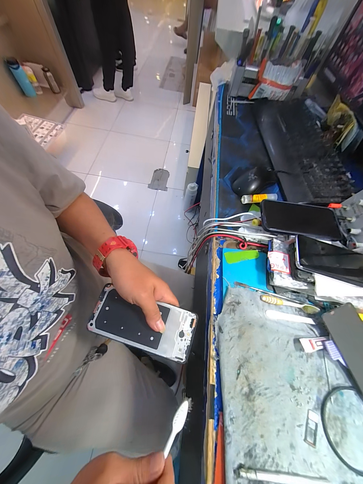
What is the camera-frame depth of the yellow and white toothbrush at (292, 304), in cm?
30.4
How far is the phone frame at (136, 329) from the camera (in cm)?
25.3
